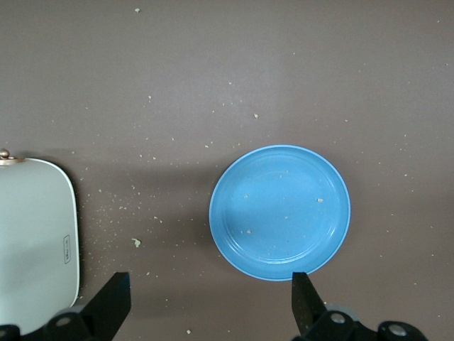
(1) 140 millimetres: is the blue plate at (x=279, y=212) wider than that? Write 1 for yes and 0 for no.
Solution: 1
